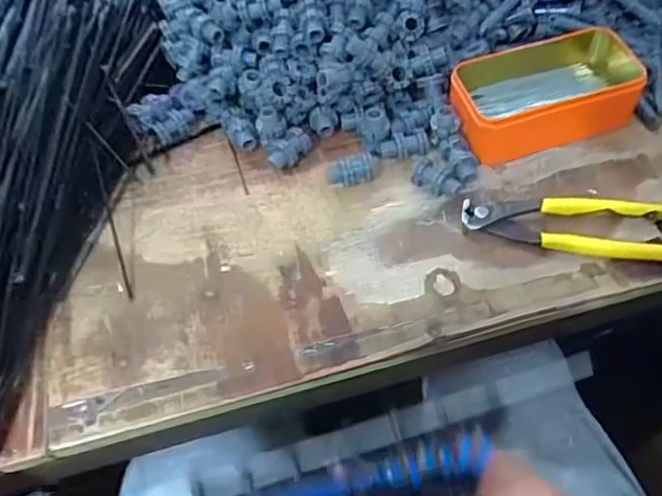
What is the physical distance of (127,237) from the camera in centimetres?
47.4

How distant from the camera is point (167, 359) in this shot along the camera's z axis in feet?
1.361

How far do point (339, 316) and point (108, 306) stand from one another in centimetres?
16.8

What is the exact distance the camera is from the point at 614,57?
1.611 feet

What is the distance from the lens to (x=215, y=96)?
50.8 centimetres

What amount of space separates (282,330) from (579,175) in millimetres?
264

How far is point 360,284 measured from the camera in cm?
43.1

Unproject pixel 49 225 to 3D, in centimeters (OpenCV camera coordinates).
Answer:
(-20.1, -1.6, 44.1)

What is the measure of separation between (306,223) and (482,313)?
15.1cm

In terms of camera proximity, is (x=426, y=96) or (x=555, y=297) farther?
(x=426, y=96)

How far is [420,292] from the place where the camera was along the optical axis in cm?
42.3

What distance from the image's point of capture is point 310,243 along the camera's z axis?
455mm

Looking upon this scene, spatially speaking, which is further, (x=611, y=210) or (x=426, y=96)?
(x=426, y=96)

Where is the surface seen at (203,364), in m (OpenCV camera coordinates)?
(-0.086, 0.079, 0.410)

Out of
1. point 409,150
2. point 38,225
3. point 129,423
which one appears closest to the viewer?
point 129,423

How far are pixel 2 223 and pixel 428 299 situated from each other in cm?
30.0

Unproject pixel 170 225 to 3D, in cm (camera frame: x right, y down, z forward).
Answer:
(-12.6, -1.8, 47.9)

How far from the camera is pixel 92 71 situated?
0.490m

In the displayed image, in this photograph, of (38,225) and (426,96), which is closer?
(38,225)

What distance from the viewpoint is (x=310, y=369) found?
39.8 cm

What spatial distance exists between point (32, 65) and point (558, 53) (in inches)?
17.10

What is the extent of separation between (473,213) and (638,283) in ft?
0.405

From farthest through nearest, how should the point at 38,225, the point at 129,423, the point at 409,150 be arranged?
the point at 409,150, the point at 38,225, the point at 129,423
